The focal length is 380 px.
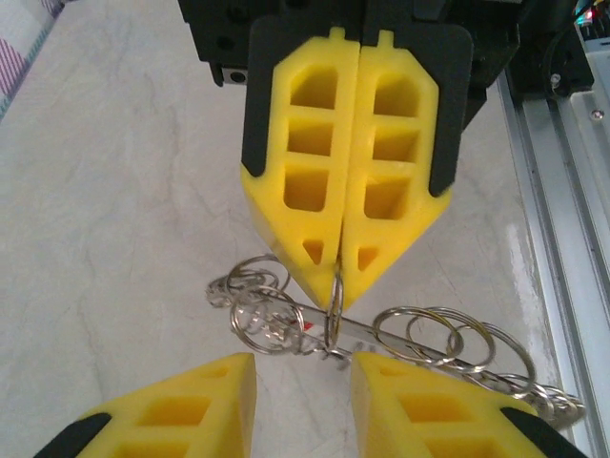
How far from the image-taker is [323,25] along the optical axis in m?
0.09

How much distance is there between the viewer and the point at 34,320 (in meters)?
0.40

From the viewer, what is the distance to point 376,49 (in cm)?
8.6

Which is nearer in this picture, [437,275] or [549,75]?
[437,275]

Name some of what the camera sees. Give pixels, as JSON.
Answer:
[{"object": "large silver metal keyring", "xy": [400, 339]}]

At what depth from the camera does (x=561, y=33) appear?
1.225 feet

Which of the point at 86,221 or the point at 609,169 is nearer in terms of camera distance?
the point at 609,169

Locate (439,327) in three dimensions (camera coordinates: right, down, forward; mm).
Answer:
(111, 77, 296)

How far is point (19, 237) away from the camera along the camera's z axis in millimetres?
457

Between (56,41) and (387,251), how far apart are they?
2.617 feet

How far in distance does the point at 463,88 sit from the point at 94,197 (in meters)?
0.47

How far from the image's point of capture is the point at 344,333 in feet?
0.99

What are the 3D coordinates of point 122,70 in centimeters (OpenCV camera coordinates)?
(-27.0, -24.4, 56.5)

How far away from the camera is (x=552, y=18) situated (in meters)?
0.36

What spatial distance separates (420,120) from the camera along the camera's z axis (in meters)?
0.09

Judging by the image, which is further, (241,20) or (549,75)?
(549,75)

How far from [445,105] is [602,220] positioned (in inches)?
12.01

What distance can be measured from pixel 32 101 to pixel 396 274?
2.031 feet
